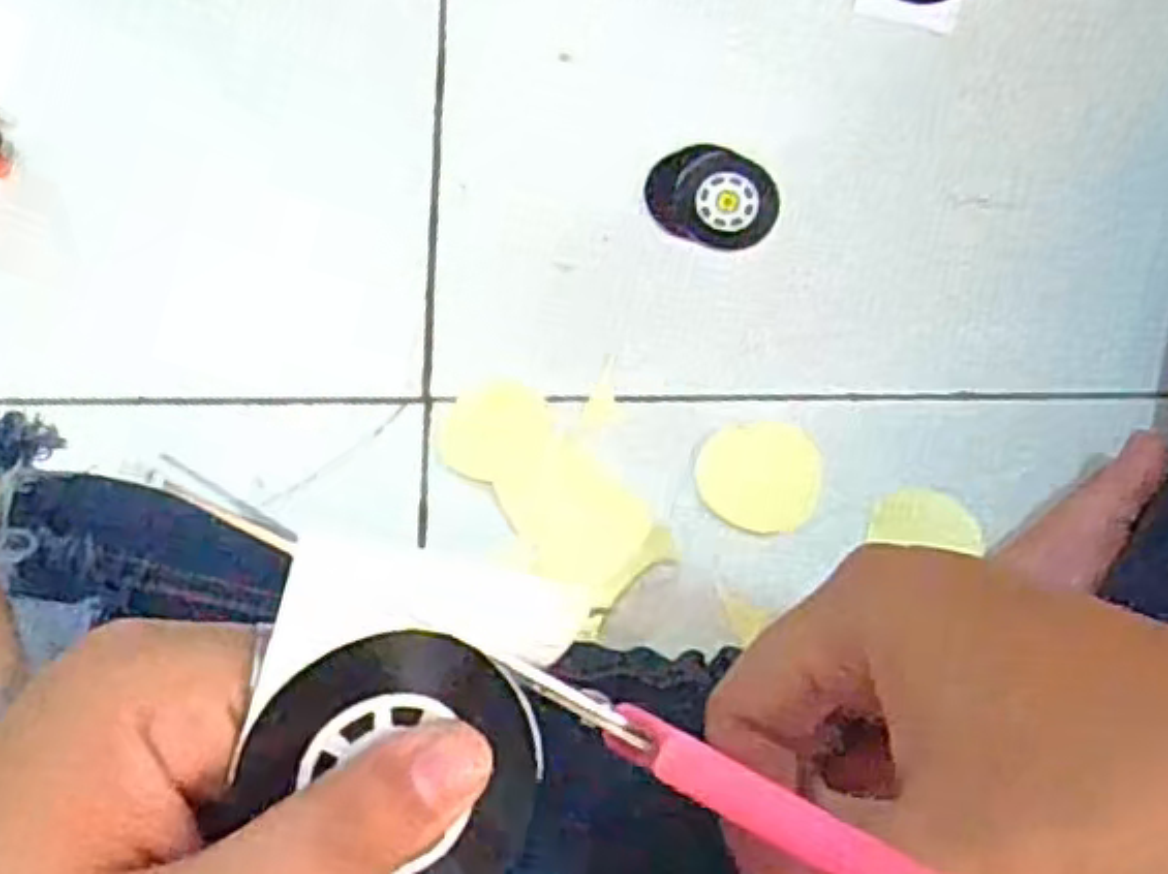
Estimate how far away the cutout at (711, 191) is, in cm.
54.1
